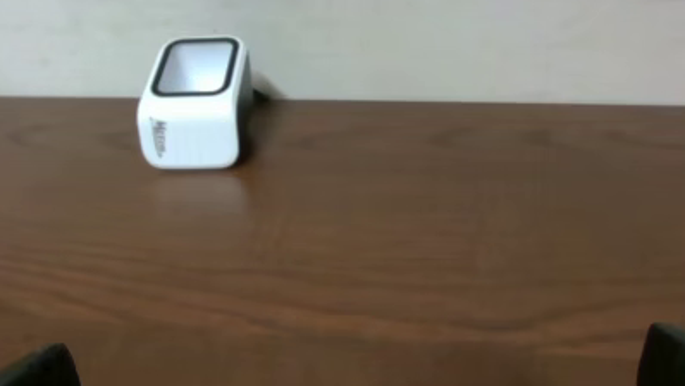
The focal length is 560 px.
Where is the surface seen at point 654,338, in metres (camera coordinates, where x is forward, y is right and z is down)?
(0.093, 0.052, 0.024)

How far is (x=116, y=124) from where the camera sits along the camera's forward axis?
0.592m

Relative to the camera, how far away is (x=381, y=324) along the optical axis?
0.334m

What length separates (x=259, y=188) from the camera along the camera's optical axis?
47.0 centimetres

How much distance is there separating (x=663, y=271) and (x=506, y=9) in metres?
0.297

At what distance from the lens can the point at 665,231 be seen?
396 mm

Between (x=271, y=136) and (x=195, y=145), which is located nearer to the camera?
(x=195, y=145)

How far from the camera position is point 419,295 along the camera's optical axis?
354mm

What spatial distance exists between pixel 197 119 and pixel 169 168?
0.182 feet

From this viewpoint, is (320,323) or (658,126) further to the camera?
(658,126)

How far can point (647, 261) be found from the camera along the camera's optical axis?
370 millimetres

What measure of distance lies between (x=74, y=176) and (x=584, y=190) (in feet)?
1.438

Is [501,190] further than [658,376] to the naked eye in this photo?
Yes

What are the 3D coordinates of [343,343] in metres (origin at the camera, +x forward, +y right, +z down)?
(0.324, 0.001, 0.087)

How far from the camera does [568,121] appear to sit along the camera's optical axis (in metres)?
0.550

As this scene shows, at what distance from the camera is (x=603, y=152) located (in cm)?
49.4

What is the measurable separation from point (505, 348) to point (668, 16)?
0.397m

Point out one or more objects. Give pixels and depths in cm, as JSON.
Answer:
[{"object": "white scanner", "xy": [198, 102], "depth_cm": 47.1}]
